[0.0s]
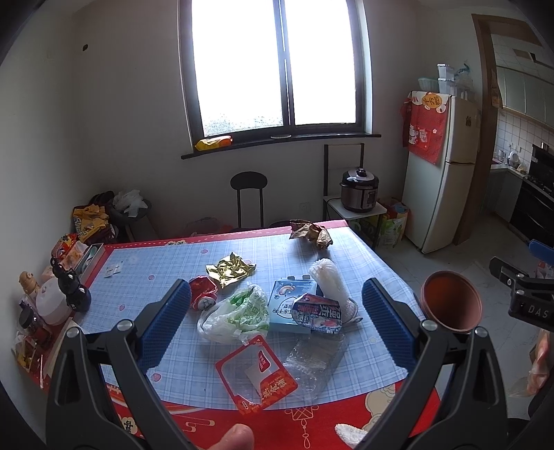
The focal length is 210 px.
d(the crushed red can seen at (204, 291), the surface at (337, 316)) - 367 millimeters
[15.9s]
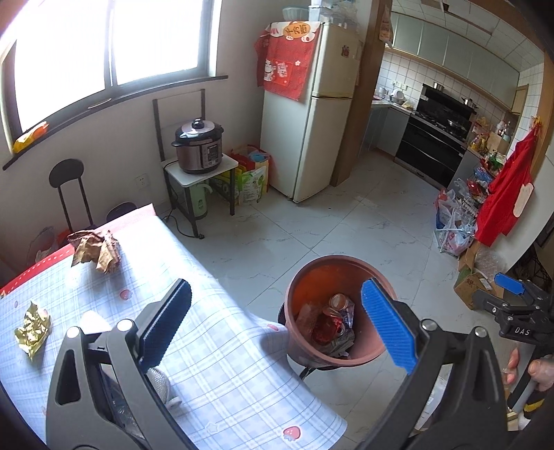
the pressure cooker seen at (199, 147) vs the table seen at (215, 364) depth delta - 764 millimeters
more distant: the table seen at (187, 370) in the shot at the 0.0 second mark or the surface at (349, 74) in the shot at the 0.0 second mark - the surface at (349, 74) in the shot at the 0.0 second mark
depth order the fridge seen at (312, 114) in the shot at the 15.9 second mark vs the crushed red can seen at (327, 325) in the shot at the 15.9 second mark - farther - the fridge
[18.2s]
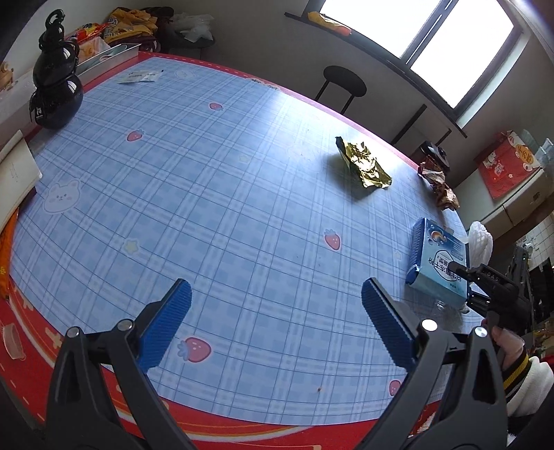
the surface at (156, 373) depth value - 130 millimeters
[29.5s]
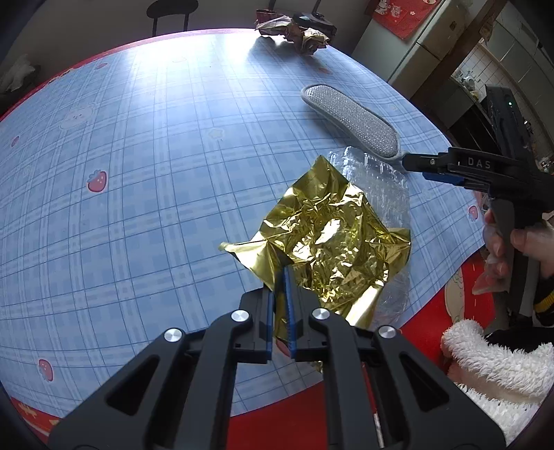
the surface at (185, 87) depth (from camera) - 228 millimeters
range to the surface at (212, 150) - 198 millimeters
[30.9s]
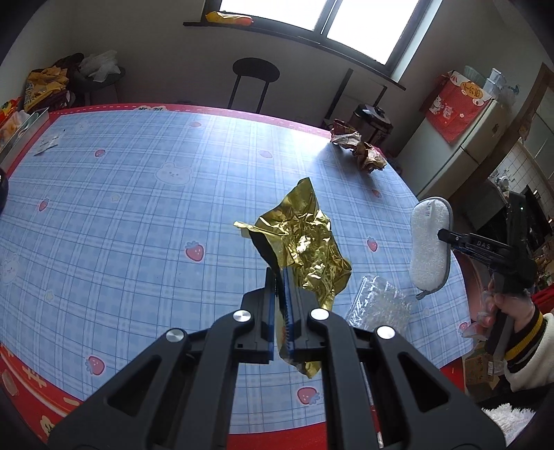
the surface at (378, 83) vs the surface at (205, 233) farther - the surface at (378, 83)
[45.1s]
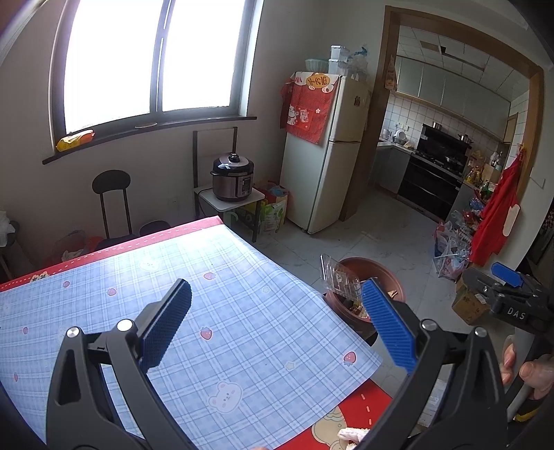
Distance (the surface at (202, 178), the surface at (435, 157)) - 3346 millimeters
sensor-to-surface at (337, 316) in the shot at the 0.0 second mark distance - 438 millimeters
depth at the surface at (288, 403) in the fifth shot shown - 182 millimeters
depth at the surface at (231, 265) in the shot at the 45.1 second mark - 547 millimeters
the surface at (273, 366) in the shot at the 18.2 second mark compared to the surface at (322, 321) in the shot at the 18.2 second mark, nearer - the surface at (273, 366) in the shot at the 18.2 second mark
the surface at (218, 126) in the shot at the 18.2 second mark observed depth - 318 millimeters
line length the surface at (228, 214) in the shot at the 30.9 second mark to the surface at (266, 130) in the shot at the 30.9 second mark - 277 millimeters
